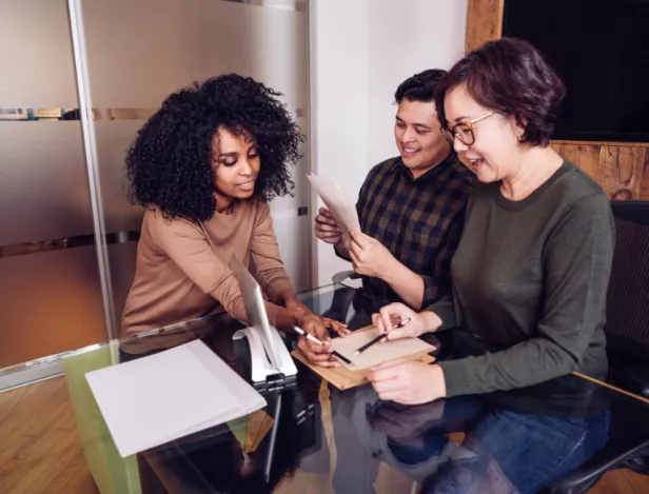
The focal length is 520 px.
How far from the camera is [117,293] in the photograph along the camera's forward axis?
2604mm

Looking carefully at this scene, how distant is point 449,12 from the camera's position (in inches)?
98.7

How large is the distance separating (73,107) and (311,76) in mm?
1270

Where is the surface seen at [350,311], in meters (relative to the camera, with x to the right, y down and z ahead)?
(0.07, 0.18, 1.48)

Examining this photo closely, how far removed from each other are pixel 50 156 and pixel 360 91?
5.74ft

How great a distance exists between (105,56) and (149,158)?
1056 millimetres

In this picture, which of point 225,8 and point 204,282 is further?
point 225,8

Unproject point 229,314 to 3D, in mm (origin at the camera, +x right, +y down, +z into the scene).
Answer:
(-264, 187, 1439)

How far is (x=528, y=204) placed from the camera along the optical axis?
1145 mm

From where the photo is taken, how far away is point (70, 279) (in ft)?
8.14

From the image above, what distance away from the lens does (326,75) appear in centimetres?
298

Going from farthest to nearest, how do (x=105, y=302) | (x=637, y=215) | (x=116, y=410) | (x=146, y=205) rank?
(x=105, y=302)
(x=146, y=205)
(x=637, y=215)
(x=116, y=410)

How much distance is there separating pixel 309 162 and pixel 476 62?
2.05 meters

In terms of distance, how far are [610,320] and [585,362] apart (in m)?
0.24

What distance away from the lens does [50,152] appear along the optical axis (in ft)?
7.59

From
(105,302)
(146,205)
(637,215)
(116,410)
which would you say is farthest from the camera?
(105,302)

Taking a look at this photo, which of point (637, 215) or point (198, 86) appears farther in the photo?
point (198, 86)

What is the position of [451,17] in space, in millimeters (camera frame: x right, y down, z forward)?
(612, -1107, 2506)

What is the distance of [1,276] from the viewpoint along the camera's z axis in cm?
232

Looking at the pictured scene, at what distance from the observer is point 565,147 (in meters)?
2.09

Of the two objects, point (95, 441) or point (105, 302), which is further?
point (105, 302)

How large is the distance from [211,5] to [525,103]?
6.66 ft

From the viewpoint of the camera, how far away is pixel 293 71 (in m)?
2.93
